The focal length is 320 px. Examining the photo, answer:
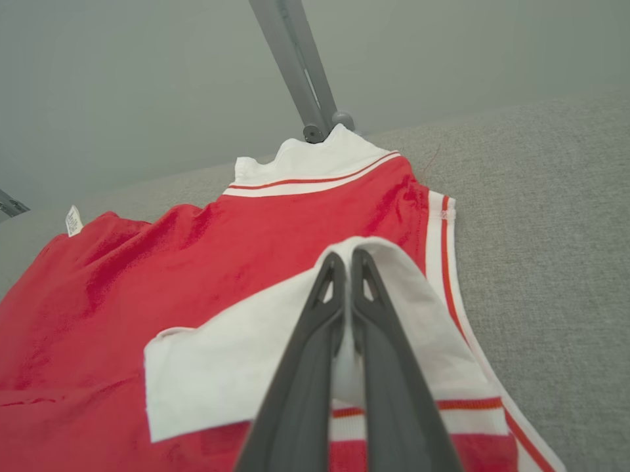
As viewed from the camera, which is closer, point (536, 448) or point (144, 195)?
point (536, 448)

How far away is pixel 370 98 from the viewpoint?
1.773 ft

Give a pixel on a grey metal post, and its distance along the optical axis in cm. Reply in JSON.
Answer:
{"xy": [302, 72], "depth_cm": 51.4}

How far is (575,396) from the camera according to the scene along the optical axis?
0.125 m

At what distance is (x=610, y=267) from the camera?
0.500 feet

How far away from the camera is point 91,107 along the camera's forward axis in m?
0.617

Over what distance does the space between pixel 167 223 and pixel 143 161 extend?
1.670 ft

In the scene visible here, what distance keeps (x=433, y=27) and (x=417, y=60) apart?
0.049 m

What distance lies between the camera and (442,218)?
0.199m

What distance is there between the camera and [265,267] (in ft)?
0.730

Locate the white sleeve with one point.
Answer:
(225, 374)

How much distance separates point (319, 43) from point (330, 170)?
0.317 meters

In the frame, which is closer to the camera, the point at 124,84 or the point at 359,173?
the point at 359,173

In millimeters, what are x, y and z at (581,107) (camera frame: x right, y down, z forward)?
(212, -103, 237)

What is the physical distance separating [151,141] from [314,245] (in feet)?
1.922

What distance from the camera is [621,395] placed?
0.394 ft

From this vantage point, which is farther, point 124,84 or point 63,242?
point 124,84

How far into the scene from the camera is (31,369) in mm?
230

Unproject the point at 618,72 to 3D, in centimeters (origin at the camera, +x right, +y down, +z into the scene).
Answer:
(45.6, -24.7, 43.6)
